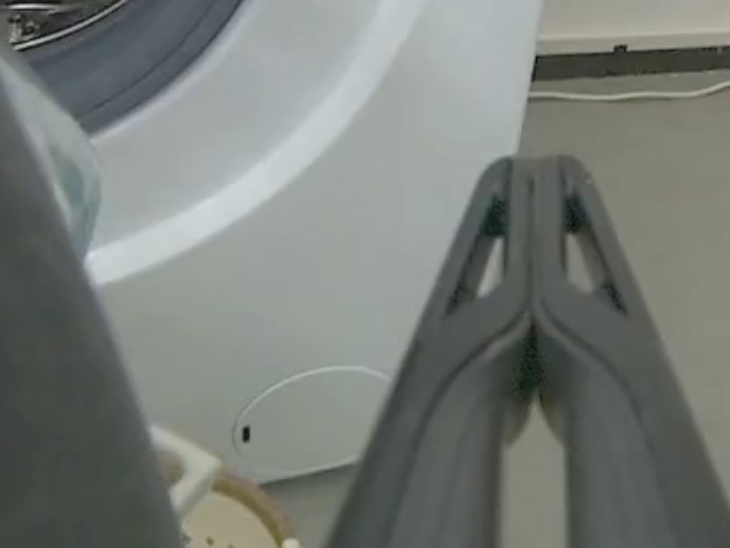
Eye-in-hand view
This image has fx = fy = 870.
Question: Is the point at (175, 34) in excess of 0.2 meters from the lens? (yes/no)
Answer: yes

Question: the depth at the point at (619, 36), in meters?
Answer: approx. 1.084 meters

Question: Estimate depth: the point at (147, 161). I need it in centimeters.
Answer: approx. 47.5 centimeters

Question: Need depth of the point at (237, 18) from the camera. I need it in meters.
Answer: approx. 0.432 meters

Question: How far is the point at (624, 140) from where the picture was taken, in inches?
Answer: approx. 40.5 inches

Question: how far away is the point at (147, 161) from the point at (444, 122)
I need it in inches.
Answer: approx. 6.1 inches

